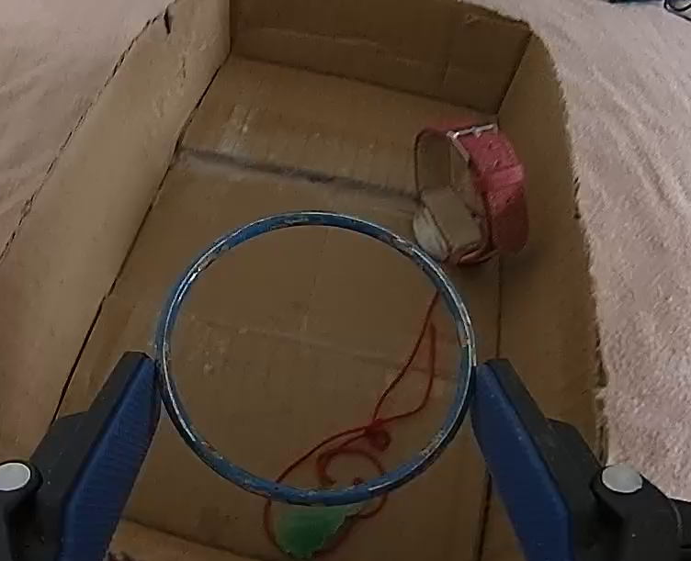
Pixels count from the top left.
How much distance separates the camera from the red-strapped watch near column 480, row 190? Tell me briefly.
0.196 m from the camera.
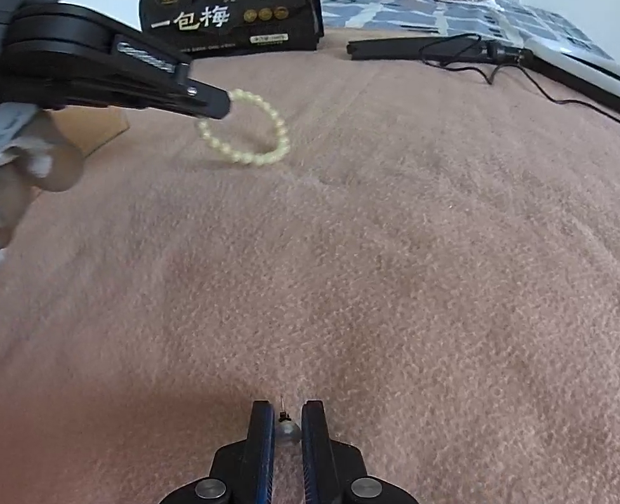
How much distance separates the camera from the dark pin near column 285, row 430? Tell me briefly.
0.120 m from the camera.
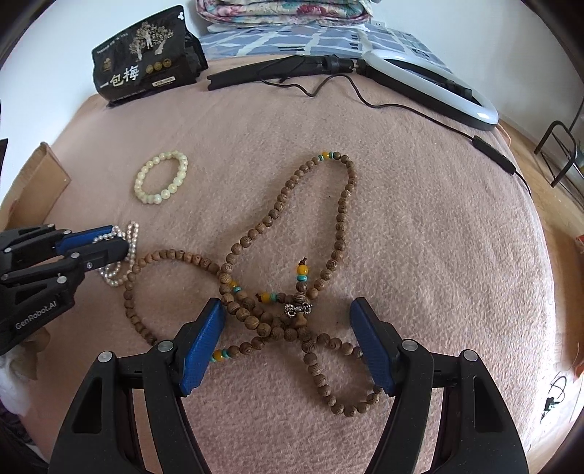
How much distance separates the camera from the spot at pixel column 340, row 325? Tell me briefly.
0.111 m from the camera.
